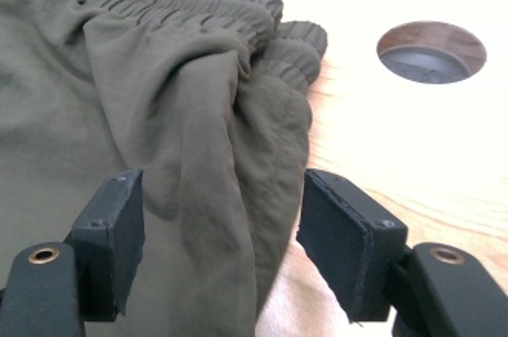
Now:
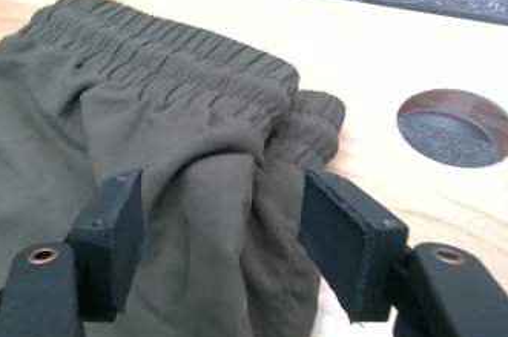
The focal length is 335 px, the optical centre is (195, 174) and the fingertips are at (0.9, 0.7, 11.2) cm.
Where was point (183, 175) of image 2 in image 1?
[177, 75]
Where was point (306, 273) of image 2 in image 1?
[289, 166]
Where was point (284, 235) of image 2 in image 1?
[270, 134]
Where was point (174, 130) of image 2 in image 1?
[168, 43]
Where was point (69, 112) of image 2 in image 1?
[74, 42]
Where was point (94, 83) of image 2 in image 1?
[96, 14]
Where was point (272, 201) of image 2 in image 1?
[258, 106]
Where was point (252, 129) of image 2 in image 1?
[239, 37]
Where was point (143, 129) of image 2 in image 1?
[141, 47]
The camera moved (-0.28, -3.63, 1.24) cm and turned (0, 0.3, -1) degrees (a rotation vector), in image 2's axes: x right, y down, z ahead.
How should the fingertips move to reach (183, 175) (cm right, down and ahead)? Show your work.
In image 1: (177, 75)
Lens distortion: small
Without the rotation = (177, 75) rotated by (0, -0.3, 1) degrees = (177, 75)
Disparity in y = 75 − 175 = -100 px
Pixels from centre = 75 − 174 = -99 px
Depth = (focal length × move down − pixels from centre × move ahead) ÷ disparity = (335 × (-3.63) − (-99) × 1.24) ÷ (-100) = (-1216.05 − (-122.76)) ÷ (-100) = -1093.29 ÷ (-100) = 10.9 cm
Right of the camera = (x − centre x) × depth ÷ focal length = (183 − 195) × 10.9 ÷ 335 = -0.4 cm
Down from the camera = (y − centre y) × depth ÷ focal length = (175 − 174) × 10.9 ÷ 335 = 0.0 cm
Offset = (right, down, depth) − fingertips = (-0.4, 0.0, 10.9) − (0.9, 0.7, 11.2) = (-1.3, -0.7, -0.3) cm
Between the fingers? yes
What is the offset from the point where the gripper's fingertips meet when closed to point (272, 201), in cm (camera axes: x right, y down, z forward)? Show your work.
In image 1: (258, 106)
Lens distortion: small
Without the rotation = (258, 106) rotated by (0, -0.3, 1) degrees = (257, 107)
Disparity in y = 107 − 201 = -94 px
Pixels from centre = 107 − 174 = -67 px
Depth = (focal length × move down − pixels from centre × move ahead) ÷ disparity = (335 × (-3.63) − (-67) × 1.24) ÷ (-94) = (-1216.05 − (-83.08)) ÷ (-94) = -1132.97 ÷ (-94) = 12.1 cm
Right of the camera = (x − centre x) × depth ÷ focal length = (272 − 195) × 12.1 ÷ 335 = 2.8 cm
Down from the camera = (y − centre y) × depth ÷ focal length = (201 − 174) × 12.1 ÷ 335 = 1.0 cm
Offset = (right, down, depth) − fingertips = (2.8, 1.0, 12.1) − (0.9, 0.7, 11.2) = (1.9, 0.3, 0.9) cm
Between the fingers? maybe
